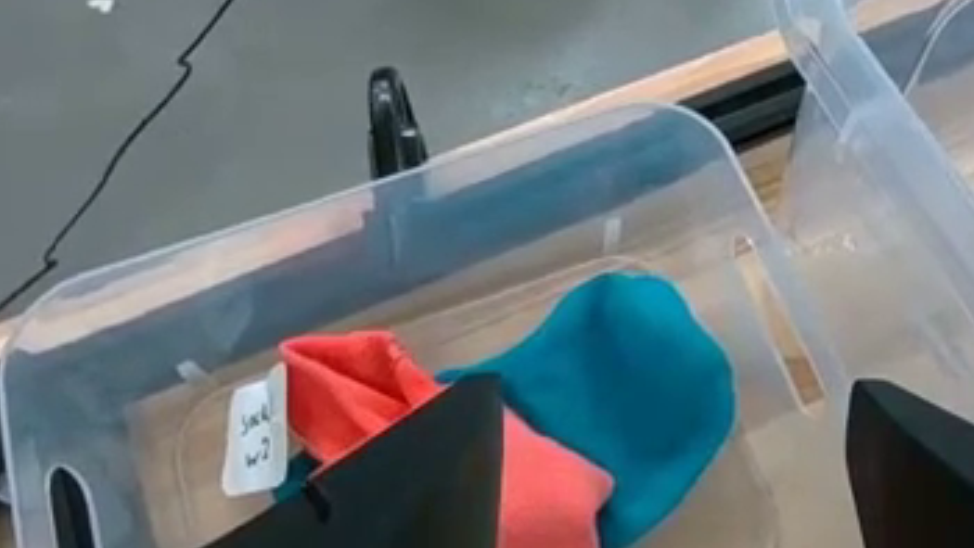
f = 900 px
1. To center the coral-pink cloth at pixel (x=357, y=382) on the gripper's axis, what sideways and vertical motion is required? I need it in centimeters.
The gripper should go 8.5 centimeters left and 7.0 centimeters down.
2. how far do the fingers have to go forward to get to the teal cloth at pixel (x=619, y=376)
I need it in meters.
About 0.168 meters, forward only.
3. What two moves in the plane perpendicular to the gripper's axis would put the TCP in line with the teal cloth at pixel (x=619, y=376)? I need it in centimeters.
To center the teal cloth at pixel (x=619, y=376) on the tool axis, the gripper moves 0.3 centimeters left and 7.5 centimeters down.
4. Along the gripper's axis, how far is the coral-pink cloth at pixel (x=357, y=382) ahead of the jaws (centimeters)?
15.4 centimeters from the fingertips.
